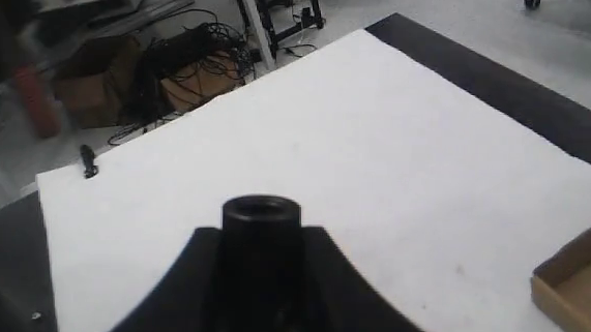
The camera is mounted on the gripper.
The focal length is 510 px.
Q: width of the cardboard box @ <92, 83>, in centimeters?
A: 32.4 cm
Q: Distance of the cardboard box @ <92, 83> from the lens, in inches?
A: 80.3 in
